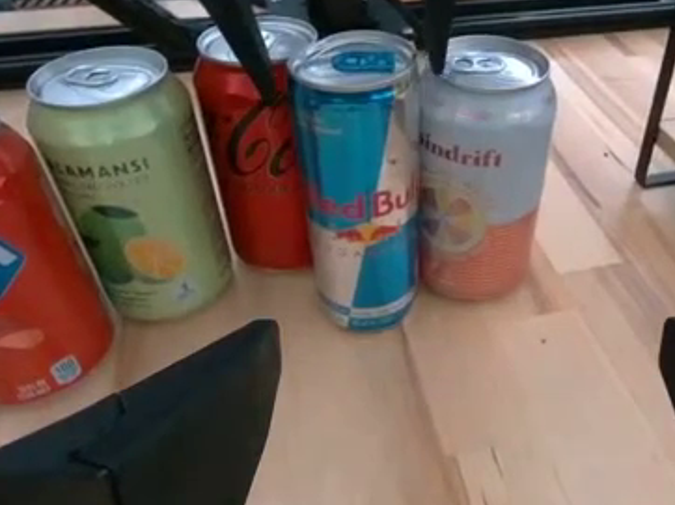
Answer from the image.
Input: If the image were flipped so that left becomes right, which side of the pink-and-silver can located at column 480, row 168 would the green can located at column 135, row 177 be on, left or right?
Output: Right
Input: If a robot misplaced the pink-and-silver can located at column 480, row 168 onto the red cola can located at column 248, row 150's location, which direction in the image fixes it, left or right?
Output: Right
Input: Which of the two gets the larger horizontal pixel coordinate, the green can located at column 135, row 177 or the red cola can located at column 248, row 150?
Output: The red cola can
